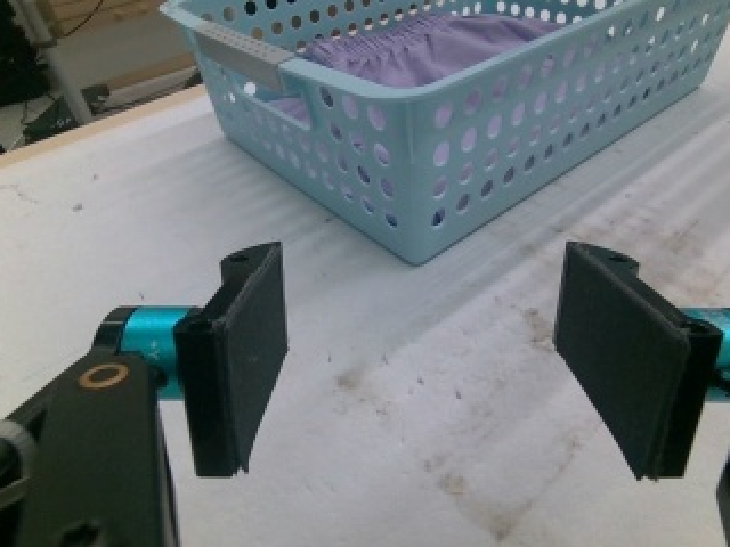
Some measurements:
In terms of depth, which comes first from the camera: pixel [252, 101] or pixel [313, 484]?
That's pixel [313, 484].
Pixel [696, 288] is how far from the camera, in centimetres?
19.8 cm, roughly.
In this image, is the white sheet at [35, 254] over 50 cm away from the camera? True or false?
False
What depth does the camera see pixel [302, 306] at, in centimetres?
Approximately 21.2 cm.
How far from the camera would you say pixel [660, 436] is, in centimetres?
Estimated at 7.5 cm.
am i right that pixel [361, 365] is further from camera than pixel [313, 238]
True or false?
False
